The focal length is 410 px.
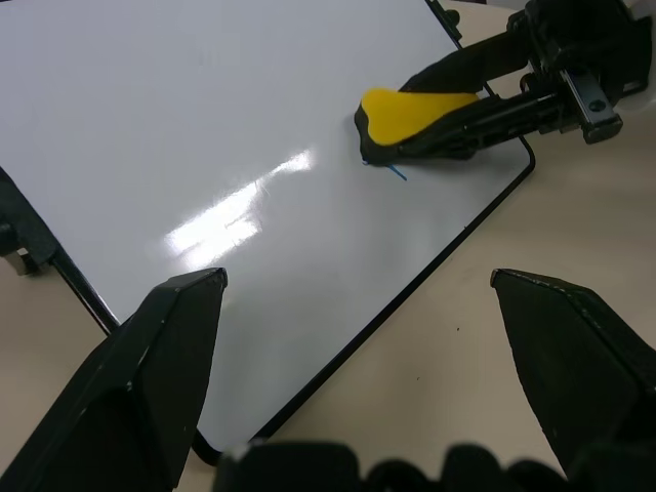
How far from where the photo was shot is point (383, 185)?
8.38 inches

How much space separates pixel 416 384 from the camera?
0.565 ft

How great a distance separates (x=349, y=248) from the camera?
19.3 cm

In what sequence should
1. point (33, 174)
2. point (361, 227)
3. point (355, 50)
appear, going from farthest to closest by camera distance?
point (355, 50), point (361, 227), point (33, 174)

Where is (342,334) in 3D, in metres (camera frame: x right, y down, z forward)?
(0.006, 0.038, 0.179)

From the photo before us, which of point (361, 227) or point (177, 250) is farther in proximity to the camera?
point (361, 227)

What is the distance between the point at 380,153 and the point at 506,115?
2.37 inches

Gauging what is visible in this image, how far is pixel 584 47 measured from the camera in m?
0.165

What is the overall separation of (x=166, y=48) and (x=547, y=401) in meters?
0.192

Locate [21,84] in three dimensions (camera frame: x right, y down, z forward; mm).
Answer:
(-113, -60, 147)

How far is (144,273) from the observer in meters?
0.149

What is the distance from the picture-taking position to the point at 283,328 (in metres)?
0.168

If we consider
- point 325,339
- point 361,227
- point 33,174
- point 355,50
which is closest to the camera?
point 33,174

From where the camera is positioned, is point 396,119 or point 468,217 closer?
point 396,119

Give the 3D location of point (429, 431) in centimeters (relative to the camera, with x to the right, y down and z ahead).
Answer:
(3.9, 7.2, 15.8)

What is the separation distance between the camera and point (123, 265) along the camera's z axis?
146 mm

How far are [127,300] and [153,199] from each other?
40mm

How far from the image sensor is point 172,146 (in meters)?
0.167

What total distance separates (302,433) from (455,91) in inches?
7.15

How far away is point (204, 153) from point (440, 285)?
13.2 centimetres

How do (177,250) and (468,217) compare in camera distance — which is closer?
(177,250)

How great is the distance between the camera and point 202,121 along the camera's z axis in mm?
176

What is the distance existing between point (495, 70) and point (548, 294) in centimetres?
16.7
